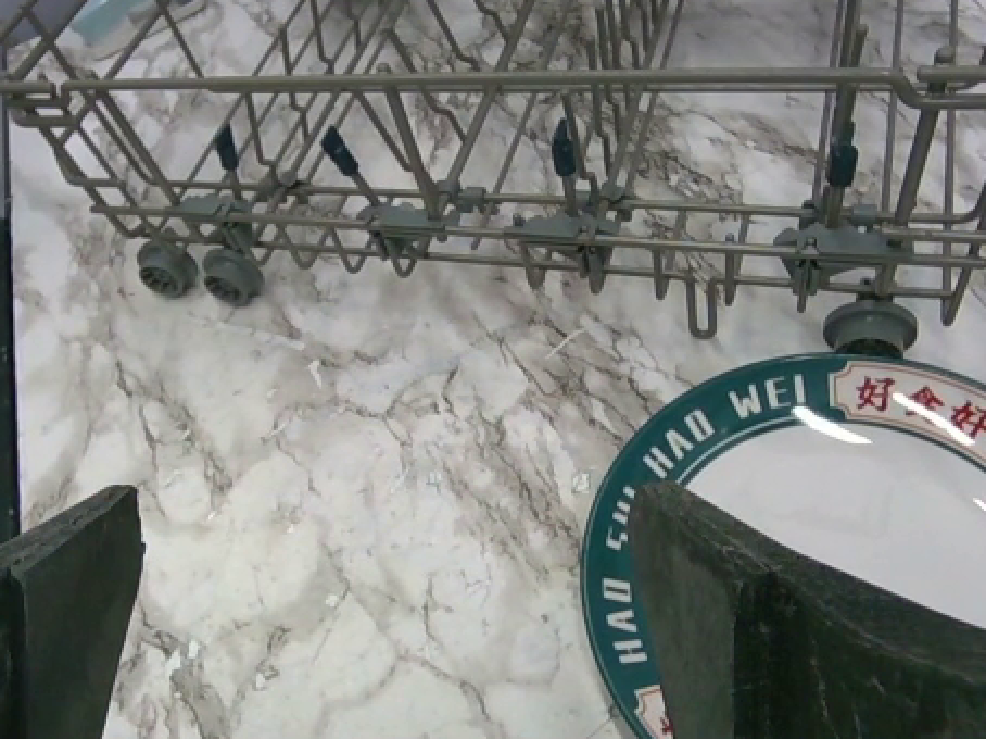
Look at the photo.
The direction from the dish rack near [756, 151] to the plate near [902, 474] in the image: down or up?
down
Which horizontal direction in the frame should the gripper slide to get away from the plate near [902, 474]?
left
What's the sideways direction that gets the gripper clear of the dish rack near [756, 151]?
left
